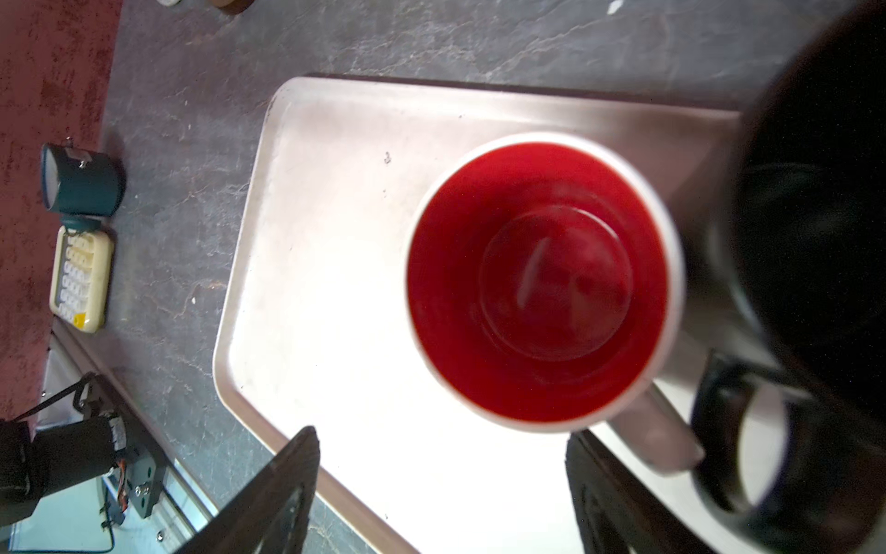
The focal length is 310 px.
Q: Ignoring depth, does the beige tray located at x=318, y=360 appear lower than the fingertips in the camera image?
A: Nope
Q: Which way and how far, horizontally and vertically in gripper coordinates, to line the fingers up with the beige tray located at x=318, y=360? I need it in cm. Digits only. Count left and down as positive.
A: +9.4, +7.8
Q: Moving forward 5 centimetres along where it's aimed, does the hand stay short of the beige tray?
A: Yep
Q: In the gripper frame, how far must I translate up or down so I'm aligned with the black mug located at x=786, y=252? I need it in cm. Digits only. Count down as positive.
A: -4.0
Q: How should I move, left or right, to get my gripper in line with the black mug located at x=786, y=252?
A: right
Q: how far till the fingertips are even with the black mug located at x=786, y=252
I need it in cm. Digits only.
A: 4.9
